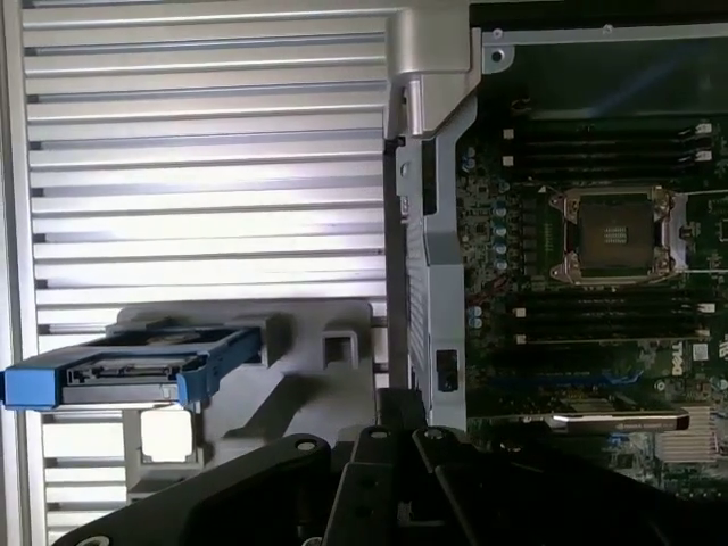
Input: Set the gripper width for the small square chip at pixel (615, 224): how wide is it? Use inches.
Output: 2.4 in.
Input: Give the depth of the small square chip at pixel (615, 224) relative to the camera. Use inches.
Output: 13.8 in.
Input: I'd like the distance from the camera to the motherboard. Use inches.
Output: 13.8 in.
